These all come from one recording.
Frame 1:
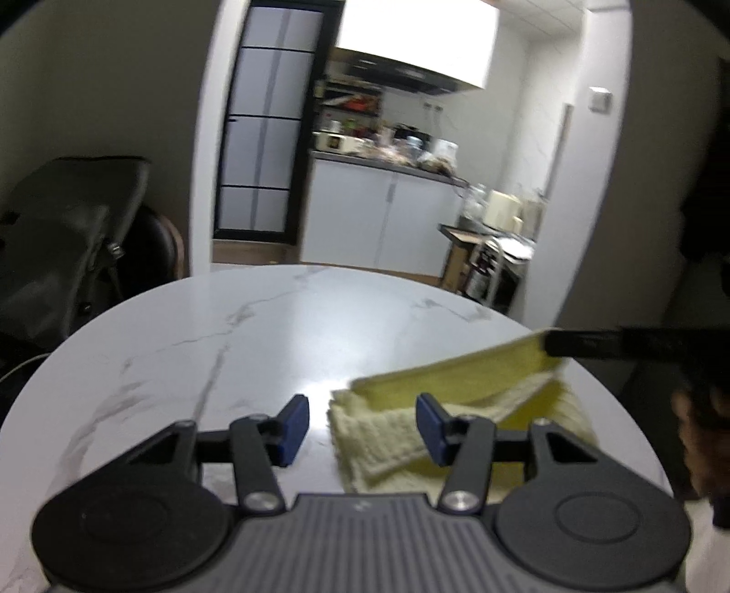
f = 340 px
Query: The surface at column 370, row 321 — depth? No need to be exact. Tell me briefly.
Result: The surface at column 370, row 321 sits about 35 cm away.
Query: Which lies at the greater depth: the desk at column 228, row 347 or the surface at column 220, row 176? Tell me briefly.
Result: The surface at column 220, row 176 lies farther out.
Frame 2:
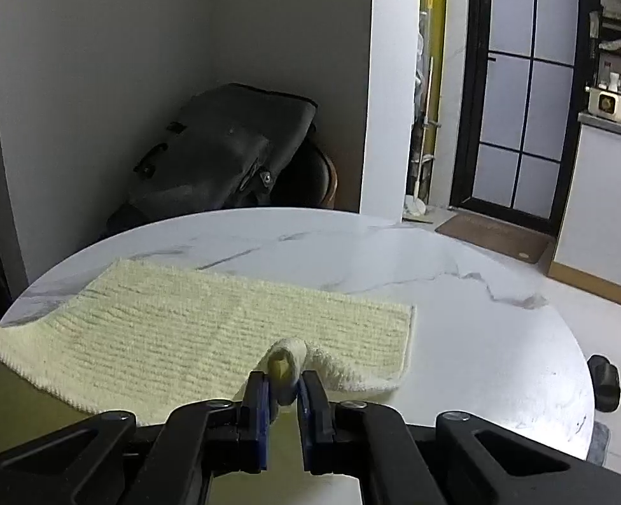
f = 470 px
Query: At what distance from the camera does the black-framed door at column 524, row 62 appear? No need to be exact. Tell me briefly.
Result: 222 cm.
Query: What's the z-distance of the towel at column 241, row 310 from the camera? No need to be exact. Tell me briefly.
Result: It's 44 cm away.
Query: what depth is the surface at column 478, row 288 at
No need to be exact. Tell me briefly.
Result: Around 51 cm.
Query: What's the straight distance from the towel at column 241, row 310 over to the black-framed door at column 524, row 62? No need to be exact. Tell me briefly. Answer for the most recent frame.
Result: 242 cm
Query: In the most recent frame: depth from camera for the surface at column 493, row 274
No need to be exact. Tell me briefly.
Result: 54 cm, roughly.
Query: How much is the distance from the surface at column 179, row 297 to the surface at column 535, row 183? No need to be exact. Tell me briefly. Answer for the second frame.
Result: Estimated: 245 cm.
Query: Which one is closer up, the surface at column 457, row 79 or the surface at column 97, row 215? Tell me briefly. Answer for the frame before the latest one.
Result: The closer one is the surface at column 97, row 215.
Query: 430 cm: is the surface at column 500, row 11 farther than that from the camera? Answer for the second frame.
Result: No.
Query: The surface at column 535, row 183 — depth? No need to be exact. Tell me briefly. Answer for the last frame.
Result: 242 cm, roughly.
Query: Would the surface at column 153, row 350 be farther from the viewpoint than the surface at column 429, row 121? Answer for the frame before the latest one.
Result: No.
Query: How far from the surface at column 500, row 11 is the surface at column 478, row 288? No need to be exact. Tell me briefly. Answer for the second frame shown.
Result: About 233 cm.
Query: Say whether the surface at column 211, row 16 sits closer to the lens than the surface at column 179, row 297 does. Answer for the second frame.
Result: No.
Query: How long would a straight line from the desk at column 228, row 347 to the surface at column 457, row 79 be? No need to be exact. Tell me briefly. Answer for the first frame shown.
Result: 222 cm
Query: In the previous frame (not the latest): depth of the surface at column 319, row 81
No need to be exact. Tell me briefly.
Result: Roughly 184 cm from the viewpoint.
